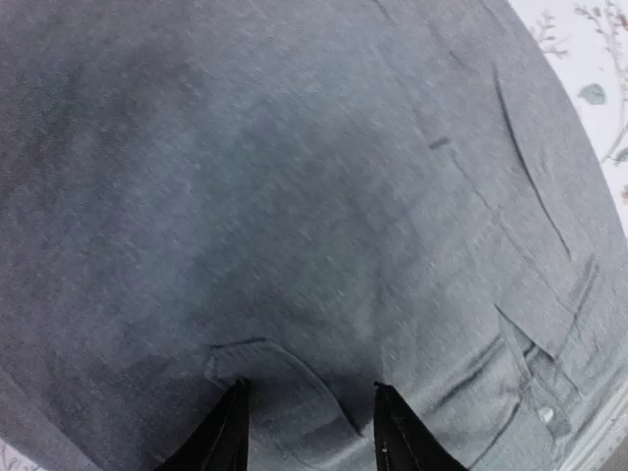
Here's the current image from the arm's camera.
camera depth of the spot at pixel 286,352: 99 mm
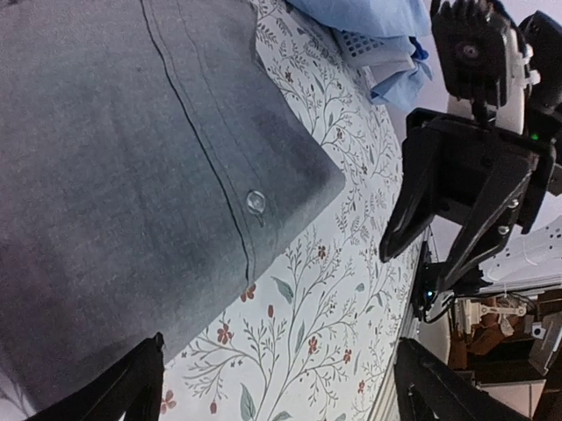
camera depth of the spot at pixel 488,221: 117 mm
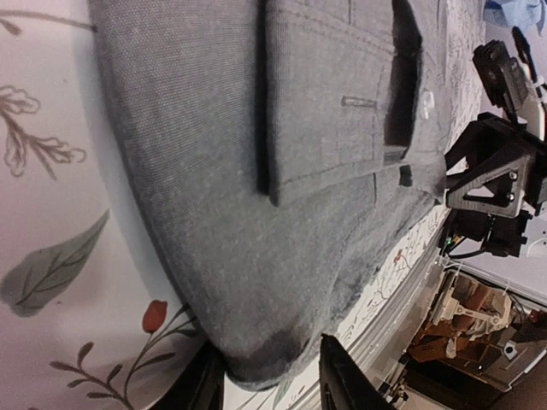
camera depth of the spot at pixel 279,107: 67 mm
